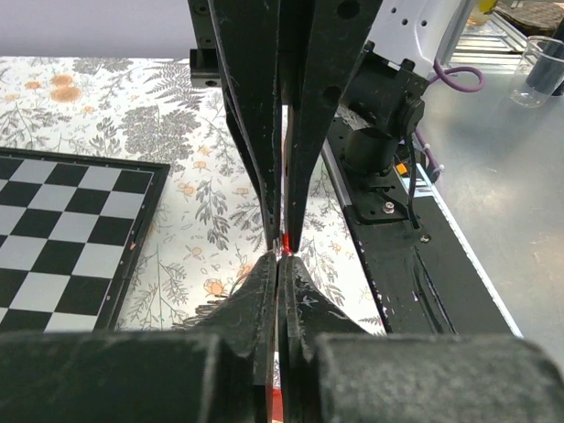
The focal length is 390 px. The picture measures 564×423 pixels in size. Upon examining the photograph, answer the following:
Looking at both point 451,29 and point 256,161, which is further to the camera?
point 451,29

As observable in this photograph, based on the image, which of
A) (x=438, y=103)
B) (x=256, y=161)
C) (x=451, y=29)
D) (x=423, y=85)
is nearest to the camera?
(x=256, y=161)

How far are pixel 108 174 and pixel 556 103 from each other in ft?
2.446

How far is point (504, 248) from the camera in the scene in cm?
44.4

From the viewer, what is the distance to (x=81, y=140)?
0.500 m

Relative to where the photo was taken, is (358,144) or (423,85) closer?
(423,85)

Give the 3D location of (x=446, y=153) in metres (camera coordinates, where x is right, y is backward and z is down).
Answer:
(0.235, -0.558, -0.083)

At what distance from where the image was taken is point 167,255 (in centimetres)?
39.5

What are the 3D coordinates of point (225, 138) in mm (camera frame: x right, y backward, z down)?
(-75, -531, -97)

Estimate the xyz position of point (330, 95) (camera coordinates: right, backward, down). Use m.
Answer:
(0.018, -0.146, -0.043)

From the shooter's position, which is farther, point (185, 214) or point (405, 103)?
point (185, 214)

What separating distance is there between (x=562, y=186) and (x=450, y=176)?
6.38 inches

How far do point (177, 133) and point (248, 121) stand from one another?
406 millimetres

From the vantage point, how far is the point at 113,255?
1.197ft

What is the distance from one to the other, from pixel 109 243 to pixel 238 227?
12.9cm

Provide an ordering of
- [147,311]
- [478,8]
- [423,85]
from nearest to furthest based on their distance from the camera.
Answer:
1. [147,311]
2. [423,85]
3. [478,8]

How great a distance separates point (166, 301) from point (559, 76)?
687 mm

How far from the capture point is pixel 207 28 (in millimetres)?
147

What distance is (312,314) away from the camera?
87 millimetres

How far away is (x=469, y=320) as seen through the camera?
37.2cm

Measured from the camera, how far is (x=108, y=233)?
38.0 centimetres

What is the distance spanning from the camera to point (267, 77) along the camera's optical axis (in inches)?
5.42

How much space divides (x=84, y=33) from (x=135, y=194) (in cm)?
38.5
